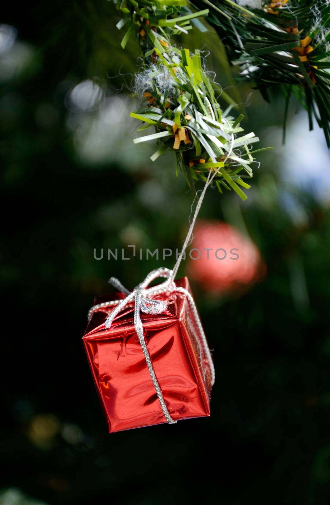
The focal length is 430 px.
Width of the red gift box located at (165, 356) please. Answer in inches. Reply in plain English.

I'd estimate 1.1 in.

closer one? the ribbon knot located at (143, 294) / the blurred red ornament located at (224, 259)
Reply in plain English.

Pretty sure it's the ribbon knot.

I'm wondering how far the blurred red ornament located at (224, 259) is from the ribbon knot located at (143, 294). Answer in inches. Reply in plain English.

Around 3.2 in, point to point.

